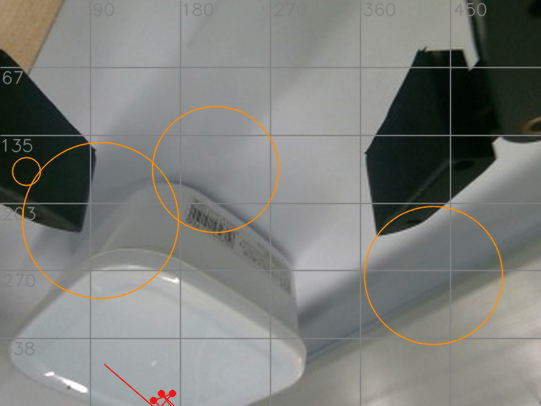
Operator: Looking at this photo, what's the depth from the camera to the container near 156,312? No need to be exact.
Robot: About 14 cm from the camera.
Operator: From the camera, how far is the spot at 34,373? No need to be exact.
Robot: The camera is 18 cm from the spot at 34,373.
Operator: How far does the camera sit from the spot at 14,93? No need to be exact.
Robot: 7 cm or so.
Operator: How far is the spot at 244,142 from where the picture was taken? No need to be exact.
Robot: That's 17 cm.
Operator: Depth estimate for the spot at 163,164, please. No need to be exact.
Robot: Looks like 18 cm.
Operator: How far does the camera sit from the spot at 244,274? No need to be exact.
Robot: Approximately 16 cm.
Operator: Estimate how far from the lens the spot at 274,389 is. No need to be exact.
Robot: It's roughly 18 cm from the lens.
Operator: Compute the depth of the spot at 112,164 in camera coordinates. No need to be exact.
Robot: The spot at 112,164 sits about 18 cm away.
